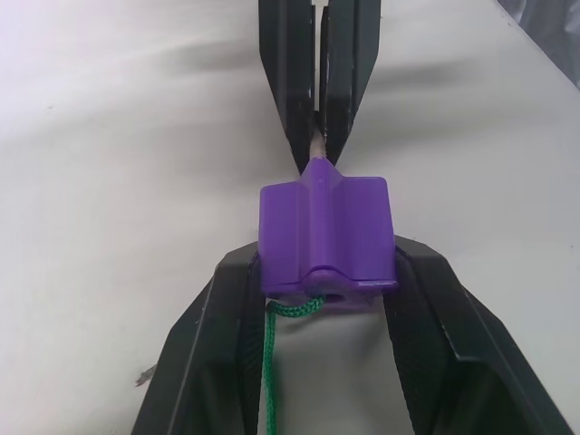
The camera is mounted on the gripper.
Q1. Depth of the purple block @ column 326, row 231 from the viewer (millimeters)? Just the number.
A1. 77

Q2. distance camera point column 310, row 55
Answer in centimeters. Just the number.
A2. 9

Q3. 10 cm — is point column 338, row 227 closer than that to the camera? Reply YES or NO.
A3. YES

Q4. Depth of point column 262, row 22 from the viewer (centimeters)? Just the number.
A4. 10

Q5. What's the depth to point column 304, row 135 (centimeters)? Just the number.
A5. 10

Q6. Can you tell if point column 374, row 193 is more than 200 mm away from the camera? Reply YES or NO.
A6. NO

